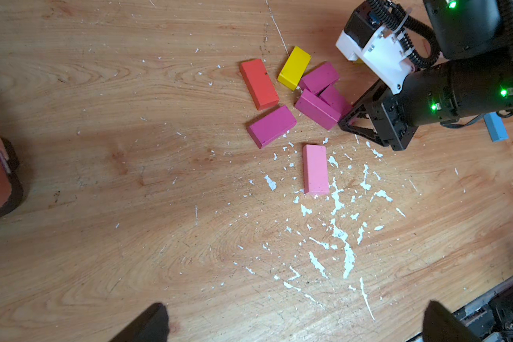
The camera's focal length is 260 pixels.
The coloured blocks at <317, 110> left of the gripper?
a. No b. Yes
a
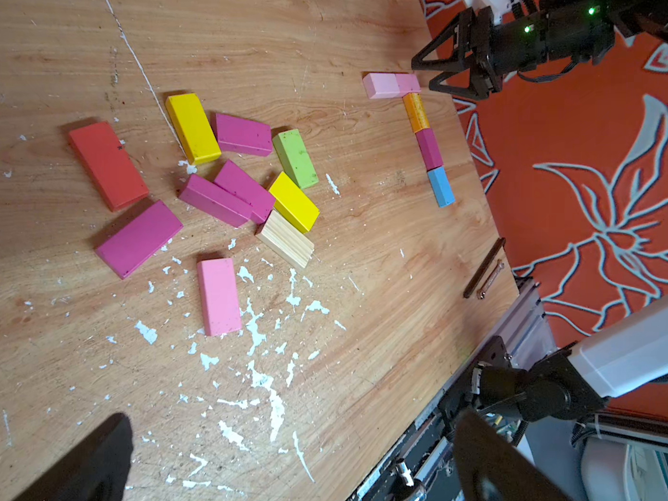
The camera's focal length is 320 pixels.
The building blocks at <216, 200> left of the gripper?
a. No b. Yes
b
